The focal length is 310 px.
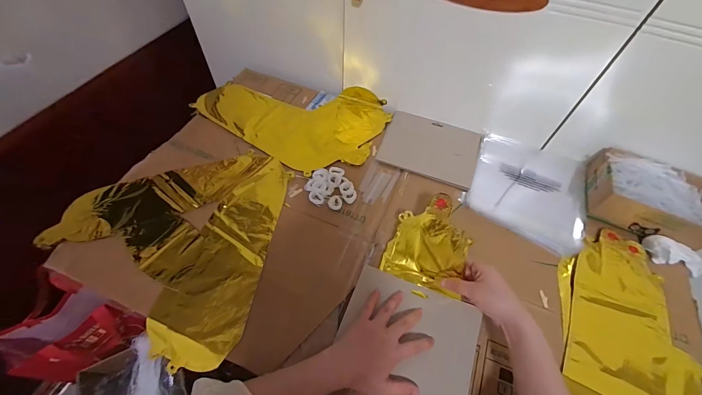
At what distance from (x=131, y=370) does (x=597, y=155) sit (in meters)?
1.24

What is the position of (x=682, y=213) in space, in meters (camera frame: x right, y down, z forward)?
(0.555, 0.027, 0.524)

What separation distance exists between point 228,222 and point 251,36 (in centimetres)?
68.8

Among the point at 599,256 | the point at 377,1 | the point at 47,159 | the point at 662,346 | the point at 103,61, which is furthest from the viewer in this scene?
the point at 103,61

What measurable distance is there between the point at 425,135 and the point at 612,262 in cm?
41.0

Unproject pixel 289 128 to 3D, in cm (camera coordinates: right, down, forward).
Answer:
(-13.4, -15.2, 68.6)

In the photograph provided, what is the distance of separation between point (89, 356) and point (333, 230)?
36.55 inches

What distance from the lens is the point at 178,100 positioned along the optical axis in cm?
103.7

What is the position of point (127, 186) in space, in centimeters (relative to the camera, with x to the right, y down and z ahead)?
(-42.0, -2.1, 58.8)

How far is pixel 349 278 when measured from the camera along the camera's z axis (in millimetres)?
509

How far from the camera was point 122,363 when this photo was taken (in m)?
0.87

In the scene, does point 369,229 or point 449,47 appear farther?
point 449,47

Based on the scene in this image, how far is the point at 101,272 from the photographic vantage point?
2.978 feet

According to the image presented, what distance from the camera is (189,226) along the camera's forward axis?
0.55 meters

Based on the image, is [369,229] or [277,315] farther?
[369,229]

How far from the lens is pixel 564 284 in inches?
20.49

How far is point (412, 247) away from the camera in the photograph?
1.698ft

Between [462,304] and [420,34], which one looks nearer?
[462,304]

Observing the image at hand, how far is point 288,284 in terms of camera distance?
498mm

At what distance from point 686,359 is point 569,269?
183 mm

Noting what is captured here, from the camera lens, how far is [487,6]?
0.50 metres

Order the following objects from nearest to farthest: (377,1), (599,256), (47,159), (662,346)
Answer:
(662,346), (599,256), (377,1), (47,159)

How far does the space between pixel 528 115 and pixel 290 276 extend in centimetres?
57.8
